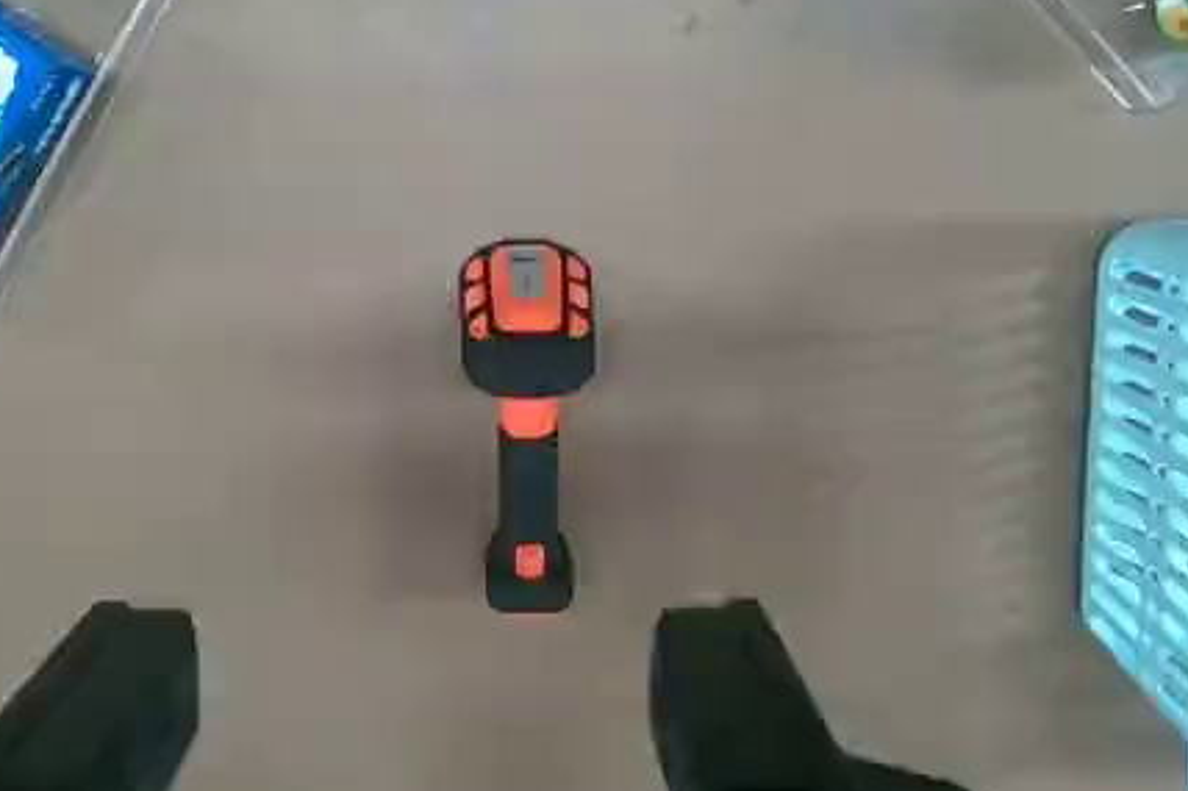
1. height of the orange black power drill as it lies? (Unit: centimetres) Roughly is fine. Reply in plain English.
It stands 9 cm high.
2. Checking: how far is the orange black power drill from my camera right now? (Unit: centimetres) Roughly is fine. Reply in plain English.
Roughly 55 cm.
